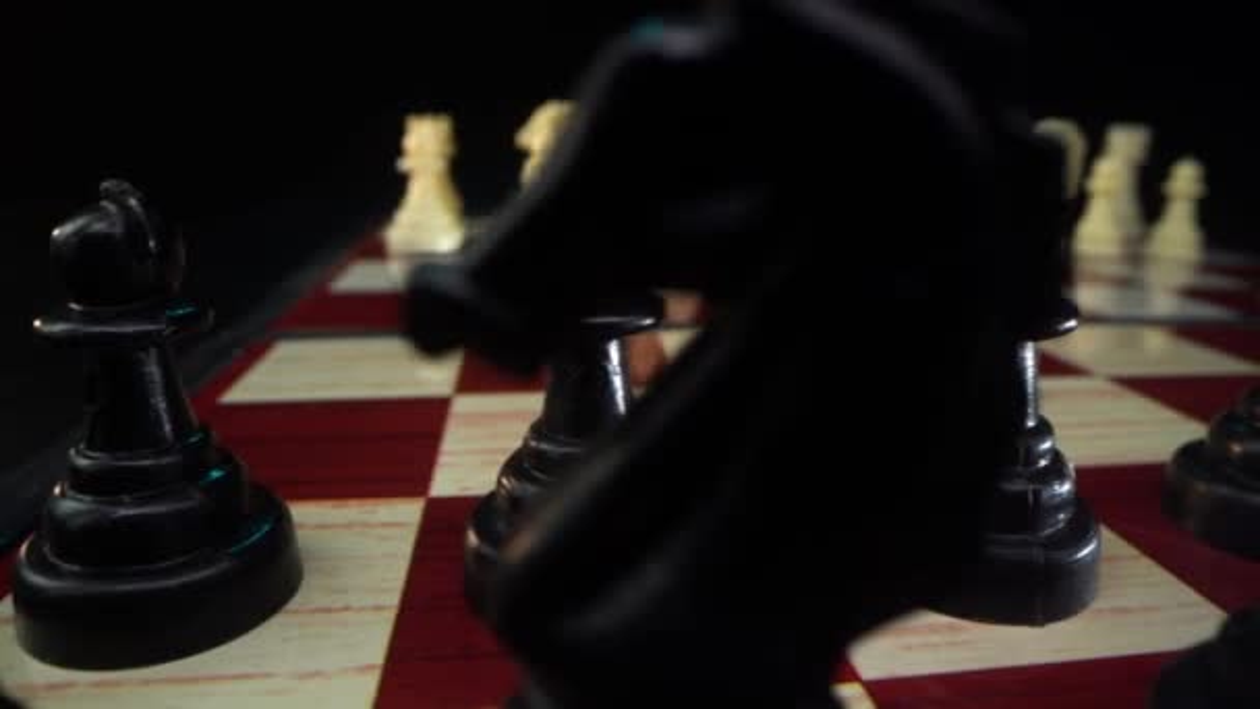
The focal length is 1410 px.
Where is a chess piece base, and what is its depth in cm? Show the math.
Position in the image: (156, 598)
Opposite edges: (17, 631), (301, 564)
Apparent size = √((301 − 17)² + (631 − 564)²) = 292 px
Real size ≈ 1.5 cm
Depth = focal length × real size ÷ apparent size = 1410 × 1.5 ÷ 292 = 7.2 cm
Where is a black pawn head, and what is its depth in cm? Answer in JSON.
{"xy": [119, 251], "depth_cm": 7.2}
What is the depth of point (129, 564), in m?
0.073
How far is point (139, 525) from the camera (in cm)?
7.3
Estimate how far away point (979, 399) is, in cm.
4.9
